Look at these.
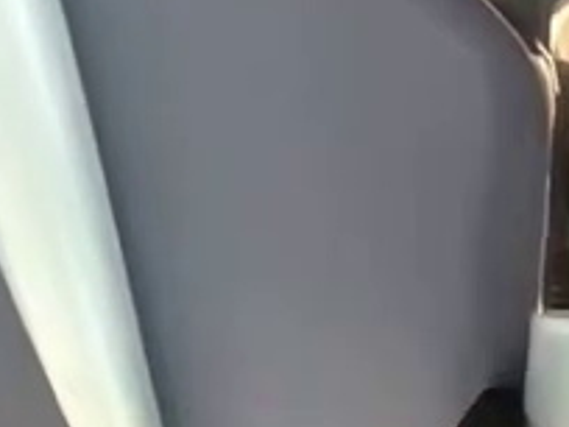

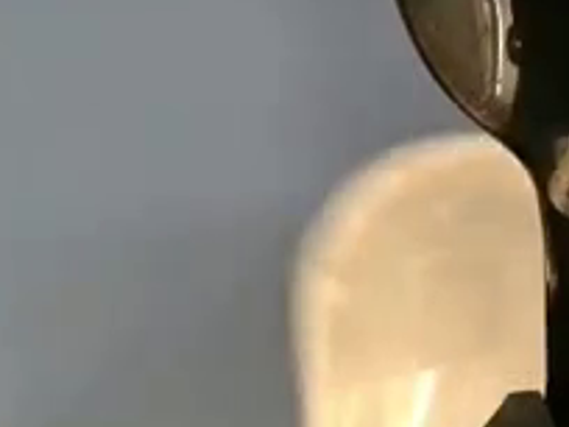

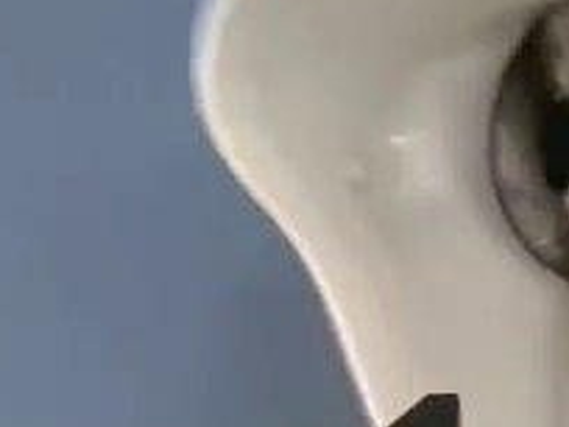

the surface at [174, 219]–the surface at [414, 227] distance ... 5.2 cm
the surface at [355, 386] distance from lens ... 19.7 cm
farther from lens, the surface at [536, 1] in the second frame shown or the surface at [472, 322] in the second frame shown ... the surface at [472, 322] in the second frame shown
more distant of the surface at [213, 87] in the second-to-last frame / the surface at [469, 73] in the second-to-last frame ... the surface at [213, 87] in the second-to-last frame
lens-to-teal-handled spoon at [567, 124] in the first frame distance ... 7.4 cm
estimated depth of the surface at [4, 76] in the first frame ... 8.1 cm
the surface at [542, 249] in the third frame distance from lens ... 18.2 cm
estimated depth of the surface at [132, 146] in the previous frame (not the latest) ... 20.8 cm
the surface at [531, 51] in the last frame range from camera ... 18.2 cm
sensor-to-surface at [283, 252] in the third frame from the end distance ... 8.3 cm
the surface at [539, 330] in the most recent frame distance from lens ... 18.7 cm
